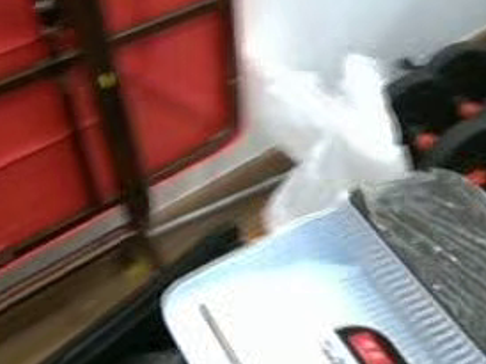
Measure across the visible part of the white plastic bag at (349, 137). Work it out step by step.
True size: about 19.2 cm
Opposite edges: (277, 145), (398, 133)
Apparent size = sqrt((398 - 277)^2 + (145 - 133)^2) = 122 px
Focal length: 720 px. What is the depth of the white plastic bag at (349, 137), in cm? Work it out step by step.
Distance = focal length * true size / apparent size = 720 * 19.2 / 122 = 113.3 cm
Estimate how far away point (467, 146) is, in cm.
115.5
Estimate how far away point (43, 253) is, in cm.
93.9
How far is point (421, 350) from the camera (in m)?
0.454
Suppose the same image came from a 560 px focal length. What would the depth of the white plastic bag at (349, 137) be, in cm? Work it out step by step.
Distance = focal length * true size / apparent size = 560 * 19.2 / 122 = 88.1 cm
